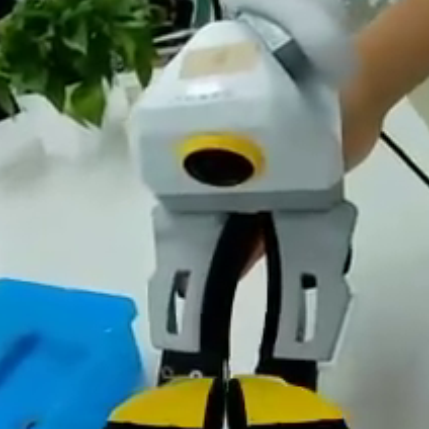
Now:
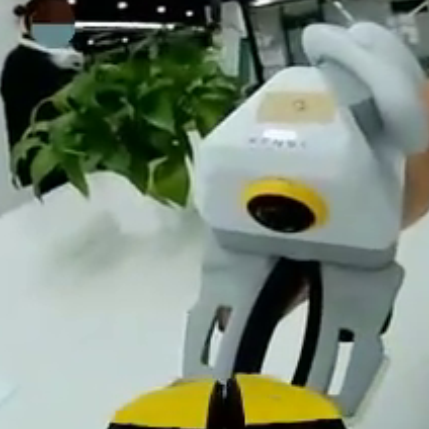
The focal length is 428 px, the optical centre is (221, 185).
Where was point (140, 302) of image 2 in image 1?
[43, 211]
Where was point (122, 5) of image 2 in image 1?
out of view
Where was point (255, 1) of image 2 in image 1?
out of view
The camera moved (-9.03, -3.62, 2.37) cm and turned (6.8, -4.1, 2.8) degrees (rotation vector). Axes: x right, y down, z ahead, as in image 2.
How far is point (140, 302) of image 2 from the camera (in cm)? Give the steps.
Same point in image 1: (43, 211)
Lens distortion: too large to triangulate
Depth: about 50.0 cm
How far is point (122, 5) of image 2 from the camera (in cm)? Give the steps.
Same point in image 1: out of view, so can't triangulate
Depth: about 505.1 cm
